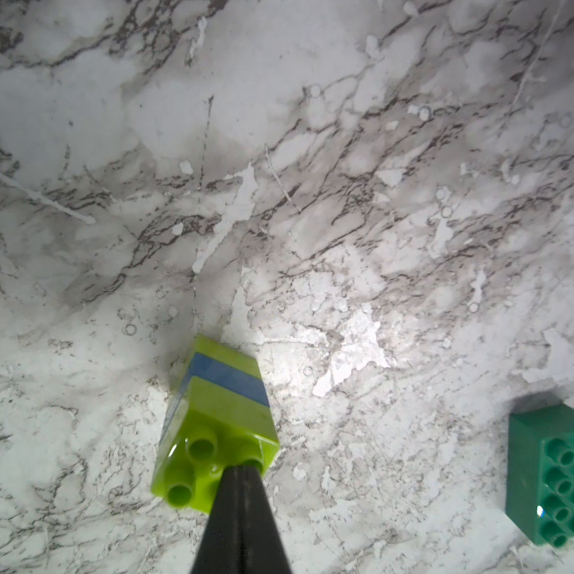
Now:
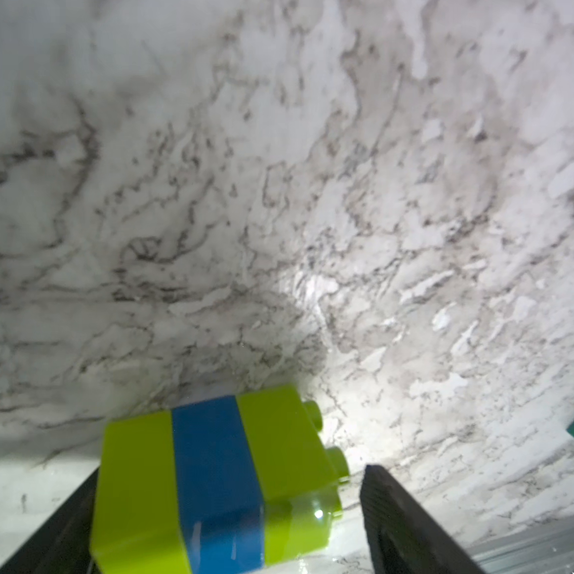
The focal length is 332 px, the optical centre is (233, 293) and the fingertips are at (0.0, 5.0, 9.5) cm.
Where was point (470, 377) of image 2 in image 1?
[354, 498]
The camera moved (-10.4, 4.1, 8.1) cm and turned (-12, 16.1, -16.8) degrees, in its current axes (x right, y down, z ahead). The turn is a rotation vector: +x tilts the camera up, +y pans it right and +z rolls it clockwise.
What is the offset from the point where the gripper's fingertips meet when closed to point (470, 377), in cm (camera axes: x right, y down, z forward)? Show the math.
Same point in image 1: (354, 498)
Lens distortion: small
Corrected for the turn = (354, 498) rotated by (12, -16.1, 16.8) degrees = (204, 417)
Disparity in x = 204 − 470 = -266 px
Pixels from centre = 204 − 233 = -29 px
Depth = (focal length × move right − pixels from centre × move ahead) ÷ disparity = (332 × (-10.4) − (-29) × 8.1) ÷ (-266) = (-3452.8 − (-234.9)) ÷ (-266) = -3217.9 ÷ (-266) = 12.1 cm
Right of the camera ≈ 8.6 cm
Down from the camera ≈ 2.8 cm
From the fingertips = (right, down, depth) − fingertips = (8.6, 2.8, 12.1) − (0.0, 5.0, 9.5) = (8.6, -2.2, 2.6) cm
Between the fingers? no
